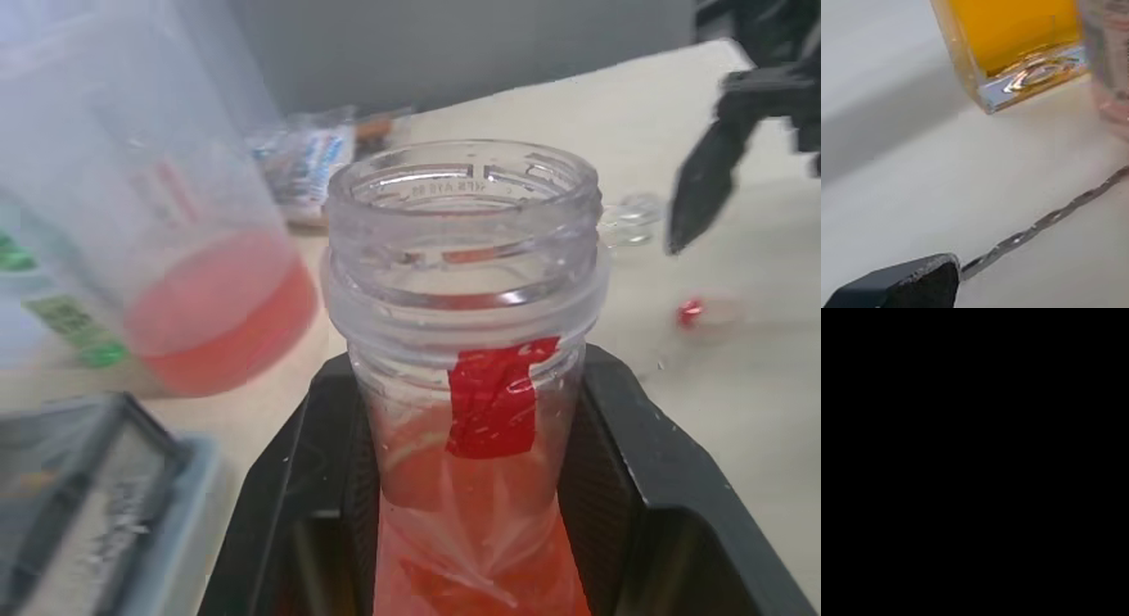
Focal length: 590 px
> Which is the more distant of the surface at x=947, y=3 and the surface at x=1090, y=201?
The surface at x=947, y=3
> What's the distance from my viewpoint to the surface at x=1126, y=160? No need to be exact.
Roughly 12 inches
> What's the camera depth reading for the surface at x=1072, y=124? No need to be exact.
Roughly 13 inches
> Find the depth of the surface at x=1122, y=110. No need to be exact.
Roughly 10 inches
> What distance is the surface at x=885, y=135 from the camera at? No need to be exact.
Roughly 15 inches
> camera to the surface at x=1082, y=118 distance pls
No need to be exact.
Roughly 13 inches
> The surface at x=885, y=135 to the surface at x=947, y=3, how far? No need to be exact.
Roughly 3 inches
